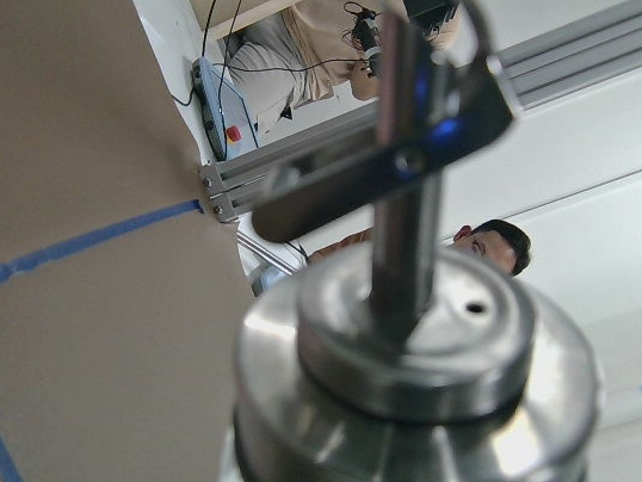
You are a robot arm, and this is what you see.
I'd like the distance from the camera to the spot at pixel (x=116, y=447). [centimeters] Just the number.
34.8
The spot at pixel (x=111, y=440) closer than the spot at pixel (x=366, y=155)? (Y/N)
N
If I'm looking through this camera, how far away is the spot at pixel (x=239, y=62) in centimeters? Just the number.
147.4
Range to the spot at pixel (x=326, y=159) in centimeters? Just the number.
13.5
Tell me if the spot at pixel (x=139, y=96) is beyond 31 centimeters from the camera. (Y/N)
Y
